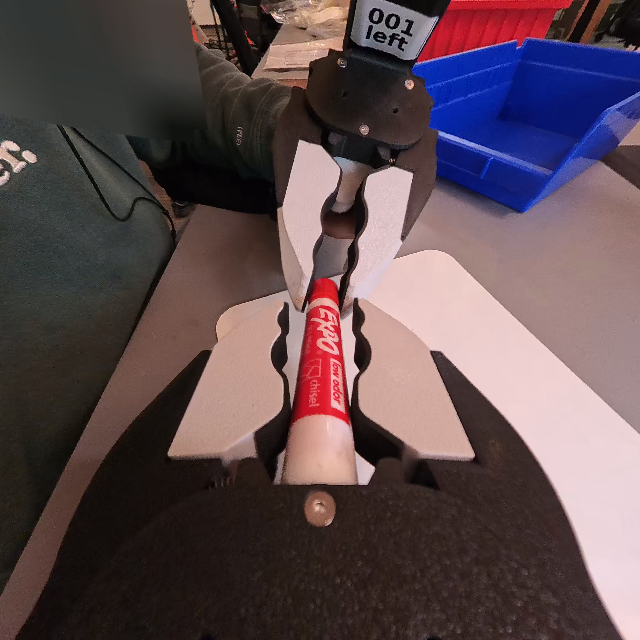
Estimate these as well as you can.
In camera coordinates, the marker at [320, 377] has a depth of 8.0 cm.
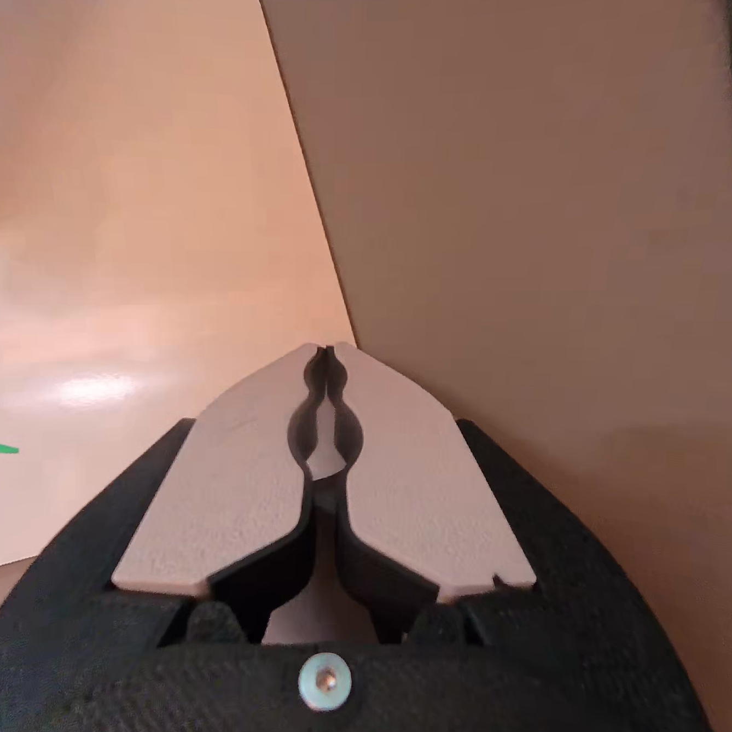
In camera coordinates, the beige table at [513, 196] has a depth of 16.0 cm.
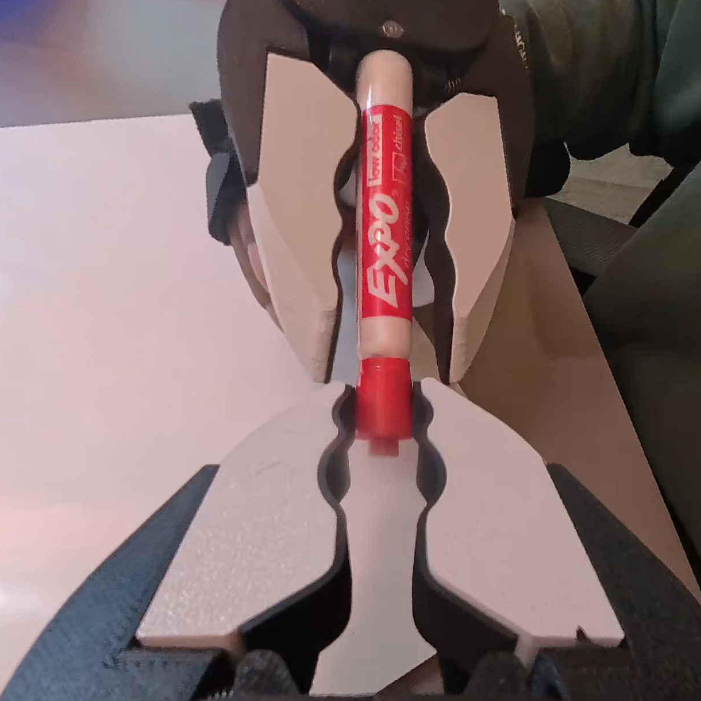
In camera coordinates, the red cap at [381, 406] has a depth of 12.8 cm.
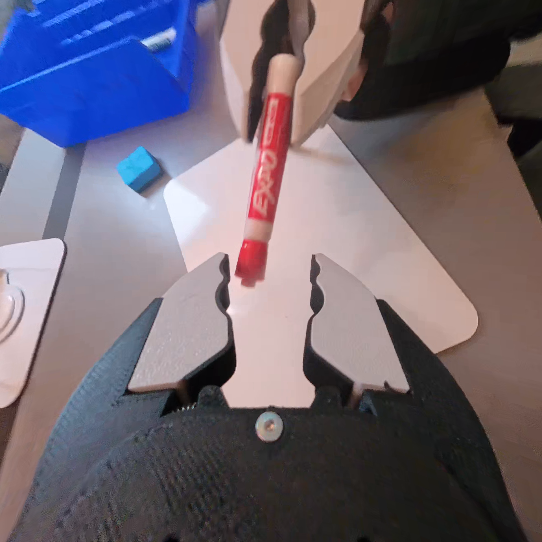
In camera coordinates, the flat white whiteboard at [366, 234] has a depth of 22.9 cm.
